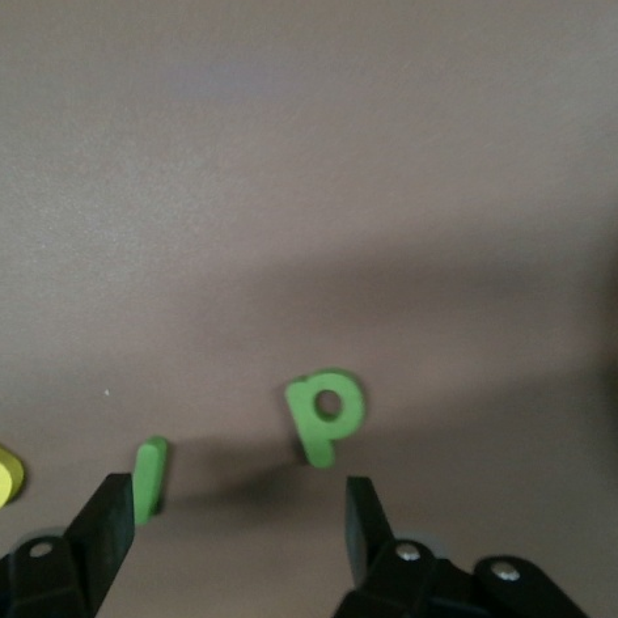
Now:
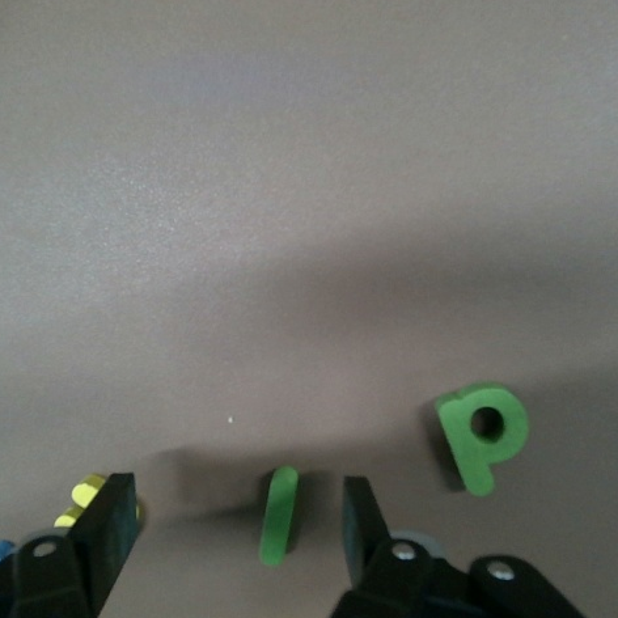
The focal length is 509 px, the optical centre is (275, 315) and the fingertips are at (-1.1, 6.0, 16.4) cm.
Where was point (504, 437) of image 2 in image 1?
[343, 417]
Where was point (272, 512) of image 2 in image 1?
[138, 477]
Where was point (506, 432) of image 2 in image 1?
[344, 412]
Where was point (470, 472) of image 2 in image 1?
[313, 446]
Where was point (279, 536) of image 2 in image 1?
[147, 499]
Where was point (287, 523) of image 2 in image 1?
[155, 487]
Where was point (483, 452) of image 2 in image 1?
[324, 429]
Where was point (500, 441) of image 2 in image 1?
[339, 420]
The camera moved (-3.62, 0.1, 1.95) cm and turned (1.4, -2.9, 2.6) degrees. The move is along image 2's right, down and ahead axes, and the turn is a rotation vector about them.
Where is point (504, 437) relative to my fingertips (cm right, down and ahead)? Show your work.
Match in image 1: (343, 417)
Lens distortion: small
Corrected for the turn = (343, 417) rotated by (-1.4, 2.9, -2.6) degrees = (375, 427)
Shift in x = 375 - 504 = -129 px
Pixels from centre = 375 - 275 = 100 px
Depth = (focal length * move right - pixels from centre * move ahead) / shift = (509 * (-3.62) - 100 * 1.95) / (-129) = (-1842.58 - 195) / (-129) = -2037.58 / (-129) = 15.8 cm
Right of the camera = (x - centre x) * depth / focal length = (504 - 275) * 15.8 / 509 = 7.1 cm
Down from the camera = (y - centre y) * depth / focal length = (437 - 315) * 15.8 / 509 = 3.8 cm
Offset = (right, down, depth) - fingertips = (7.1, 3.8, 15.8) - (-1.1, 6.0, 16.4) = (8.2, -2.2, -0.6) cm
Between the fingers? no
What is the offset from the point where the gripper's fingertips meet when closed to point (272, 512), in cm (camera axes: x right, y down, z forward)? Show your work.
Match in image 1: (138, 477)
Lens distortion: small
Corrected for the turn = (138, 477) rotated by (-1.4, 2.9, -2.6) degrees = (172, 494)
Shift in x = 172 - 272 = -100 px
Pixels from centre = 172 - 275 = -103 px
Depth = (focal length * move right - pixels from centre * move ahead) / shift = (509 * (-3.62) - (-103) * 1.95) / (-100) = (-1842.58 - (-200.85)) / (-100) = -1641.73 / (-100) = 16.4 cm
Right of the camera = (x - centre x) * depth / focal length = (272 - 275) * 16.4 / 509 = -0.1 cm
Down from the camera = (y - centre y) * depth / focal length = (512 - 315) * 16.4 / 509 = 6.3 cm
Offset = (right, down, depth) - fingertips = (-0.1, 6.3, 16.4) - (-1.1, 6.0, 16.4) = (1.0, 0.3, 0.0) cm
Between the fingers? yes
